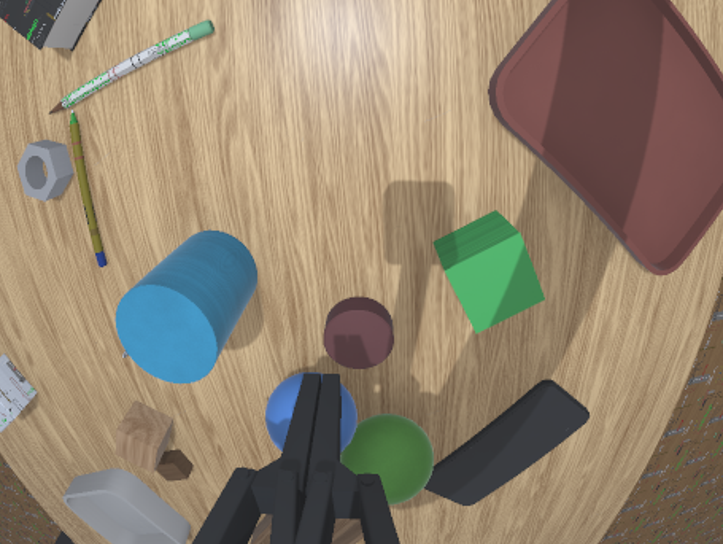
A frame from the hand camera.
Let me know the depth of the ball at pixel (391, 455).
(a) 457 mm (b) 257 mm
(b)
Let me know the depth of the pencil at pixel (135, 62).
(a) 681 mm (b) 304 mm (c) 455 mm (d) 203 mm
(d)
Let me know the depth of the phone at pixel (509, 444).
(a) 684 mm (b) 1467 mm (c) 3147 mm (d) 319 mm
(d)
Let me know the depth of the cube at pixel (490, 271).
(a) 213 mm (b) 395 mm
(a)
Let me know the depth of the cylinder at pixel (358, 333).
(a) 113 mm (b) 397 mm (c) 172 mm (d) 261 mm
(d)
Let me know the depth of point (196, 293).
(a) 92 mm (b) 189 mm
(b)
